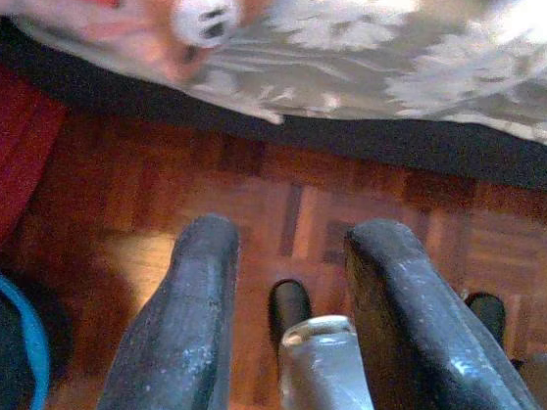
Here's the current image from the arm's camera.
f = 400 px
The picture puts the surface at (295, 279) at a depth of twenty-eight inches.
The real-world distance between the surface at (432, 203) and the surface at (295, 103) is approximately fifteen inches.
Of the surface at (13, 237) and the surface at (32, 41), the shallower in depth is the surface at (32, 41).
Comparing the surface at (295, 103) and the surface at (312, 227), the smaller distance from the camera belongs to the surface at (295, 103).
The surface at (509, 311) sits twenty-seven inches from the camera.
